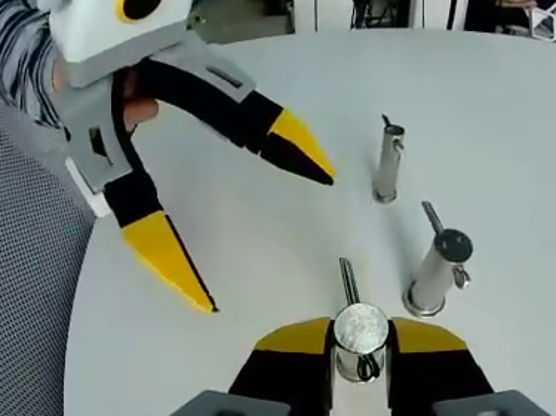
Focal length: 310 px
> Estimate depth: point (509, 98). Answer in a sentence.
Its depth is about 11.7 inches.
> Estimate depth: point (337, 24). Answer in a sentence.
Its depth is about 68.1 inches.
> Estimate depth: point (184, 222). Answer in a sentence.
Its depth is about 9.7 inches.
